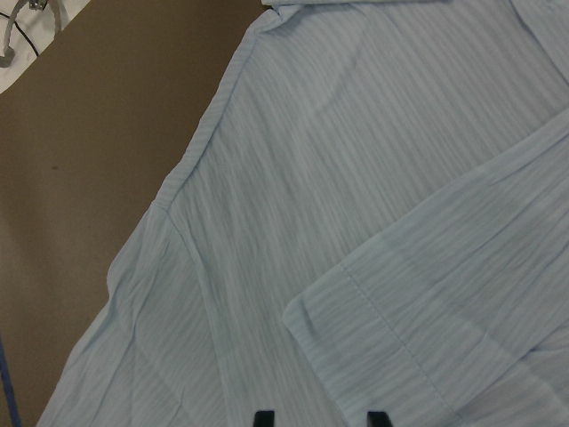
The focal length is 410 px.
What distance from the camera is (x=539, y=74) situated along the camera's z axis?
0.662 ft

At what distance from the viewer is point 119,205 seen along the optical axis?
311 millimetres

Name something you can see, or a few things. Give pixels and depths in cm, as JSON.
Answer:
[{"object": "cuff", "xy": [356, 310], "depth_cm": 22.3}]

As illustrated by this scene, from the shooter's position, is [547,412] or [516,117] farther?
[516,117]

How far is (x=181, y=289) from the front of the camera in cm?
27.5

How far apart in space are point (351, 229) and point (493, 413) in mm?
110

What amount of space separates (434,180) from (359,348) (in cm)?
9.7

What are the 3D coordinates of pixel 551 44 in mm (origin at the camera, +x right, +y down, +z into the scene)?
(131, -83, 201)

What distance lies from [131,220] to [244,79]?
13.1 cm

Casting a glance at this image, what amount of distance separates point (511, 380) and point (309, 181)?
0.14 m

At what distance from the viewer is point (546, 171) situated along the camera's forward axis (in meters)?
0.19

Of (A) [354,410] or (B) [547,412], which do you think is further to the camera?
(A) [354,410]

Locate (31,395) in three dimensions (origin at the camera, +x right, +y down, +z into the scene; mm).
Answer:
(-201, 145, 323)

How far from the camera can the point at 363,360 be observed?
217 millimetres

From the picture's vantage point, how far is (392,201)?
0.734 feet

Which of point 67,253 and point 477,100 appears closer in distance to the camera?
point 477,100

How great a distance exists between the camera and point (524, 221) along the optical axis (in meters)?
0.20

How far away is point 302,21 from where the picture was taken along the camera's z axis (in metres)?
0.27
